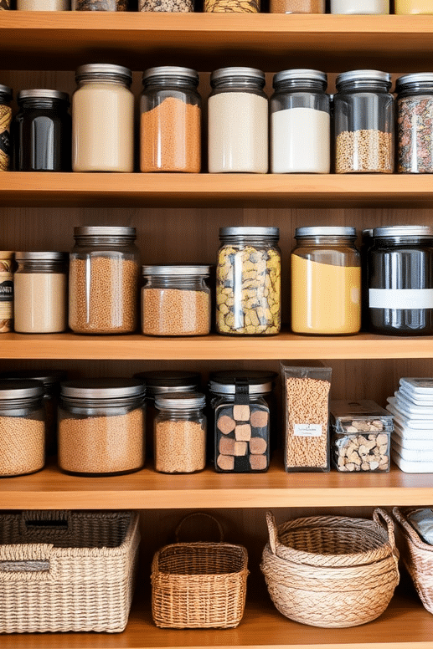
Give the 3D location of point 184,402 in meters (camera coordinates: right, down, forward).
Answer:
(-0.06, 0.15, 1.74)

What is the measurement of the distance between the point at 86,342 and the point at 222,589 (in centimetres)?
55

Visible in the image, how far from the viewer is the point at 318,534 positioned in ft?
6.57

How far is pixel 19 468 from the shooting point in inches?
68.4

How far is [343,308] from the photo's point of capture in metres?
1.70

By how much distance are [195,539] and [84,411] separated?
51cm

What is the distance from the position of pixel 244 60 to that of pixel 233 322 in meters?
0.57

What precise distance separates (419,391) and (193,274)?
0.52 m

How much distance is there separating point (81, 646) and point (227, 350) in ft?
2.07

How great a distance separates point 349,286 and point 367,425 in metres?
0.29

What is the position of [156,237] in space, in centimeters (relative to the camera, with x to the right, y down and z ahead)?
(-14, -20, 202)

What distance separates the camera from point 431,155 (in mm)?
1674

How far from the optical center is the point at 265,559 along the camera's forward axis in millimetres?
1794

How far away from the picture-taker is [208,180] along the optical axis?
164 cm

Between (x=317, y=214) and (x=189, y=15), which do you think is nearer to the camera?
(x=189, y=15)

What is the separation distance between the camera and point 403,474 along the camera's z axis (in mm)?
1759

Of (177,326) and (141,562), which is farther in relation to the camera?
(141,562)

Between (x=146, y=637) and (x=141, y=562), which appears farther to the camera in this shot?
(x=141, y=562)

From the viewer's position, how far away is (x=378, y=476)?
5.75ft

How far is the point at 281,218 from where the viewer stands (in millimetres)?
2025

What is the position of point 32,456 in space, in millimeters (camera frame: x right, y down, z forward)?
(-361, 260, 1755)
